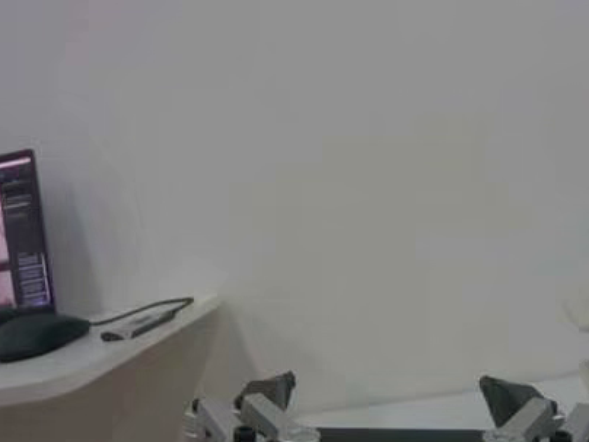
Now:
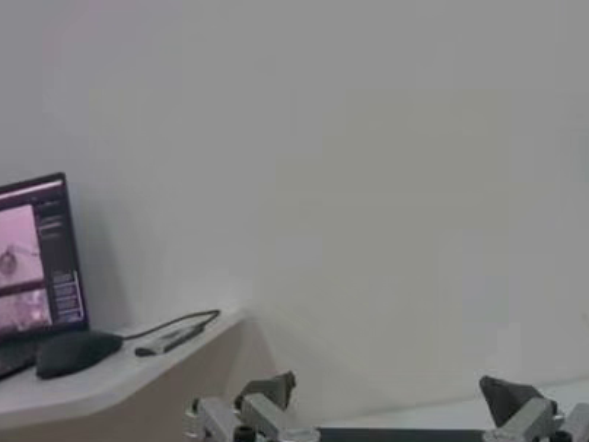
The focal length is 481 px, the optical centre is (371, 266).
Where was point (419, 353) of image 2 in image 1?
[397, 346]
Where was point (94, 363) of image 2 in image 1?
[57, 348]
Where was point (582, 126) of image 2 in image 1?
[566, 121]
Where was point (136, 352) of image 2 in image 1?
[102, 336]
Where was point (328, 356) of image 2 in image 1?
[305, 348]
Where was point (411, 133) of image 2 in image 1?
[395, 122]
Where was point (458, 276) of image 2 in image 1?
[438, 269]
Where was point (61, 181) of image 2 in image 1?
[30, 159]
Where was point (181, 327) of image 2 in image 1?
[152, 313]
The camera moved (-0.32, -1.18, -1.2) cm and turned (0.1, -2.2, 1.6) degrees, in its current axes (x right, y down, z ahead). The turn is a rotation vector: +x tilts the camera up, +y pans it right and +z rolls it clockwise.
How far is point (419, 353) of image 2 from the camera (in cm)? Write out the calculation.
Match in image 1: (397, 346)
Lens distortion: small
With the camera's turn undone = (397, 346) rotated by (-0.1, 2.2, -1.6) degrees = (418, 346)
Parallax in y = 346 - 353 = -7 px, too small to triangulate
Depth: about 73.4 cm
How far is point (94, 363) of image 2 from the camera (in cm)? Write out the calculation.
Match in image 1: (57, 348)
Lens distortion: small
With the camera's turn undone = (57, 348) rotated by (-0.1, 2.2, -1.6) degrees = (85, 355)
Parallax in x = 85 - 94 = -9 px, too small to triangulate
Depth: about 55.3 cm
